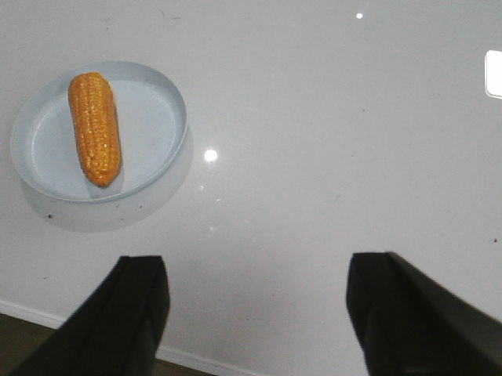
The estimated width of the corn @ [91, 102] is 42 millimeters.
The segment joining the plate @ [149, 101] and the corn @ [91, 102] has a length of 73 millimeters.
